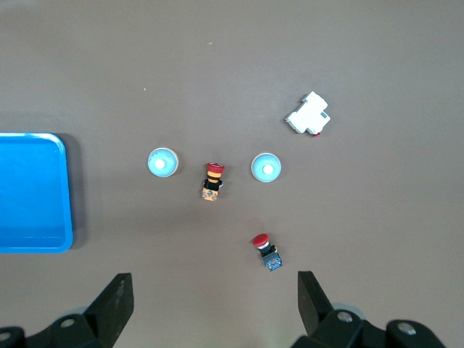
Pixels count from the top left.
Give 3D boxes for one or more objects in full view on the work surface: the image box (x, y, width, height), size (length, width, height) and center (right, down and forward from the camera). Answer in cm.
blue round cup: [148, 148, 30, 30], [5.7, 5.5, 4.1], [-14.3, -2.4, 59.5] cm
blue round cup: [251, 153, 30, 30], [5.9, 5.8, 3.9], [7.1, -1.5, 59.7] cm
small toy figure: [253, 233, 29, 38], [8.2, 3.7, 2.9], [8.1, 17.4, 63.1] cm

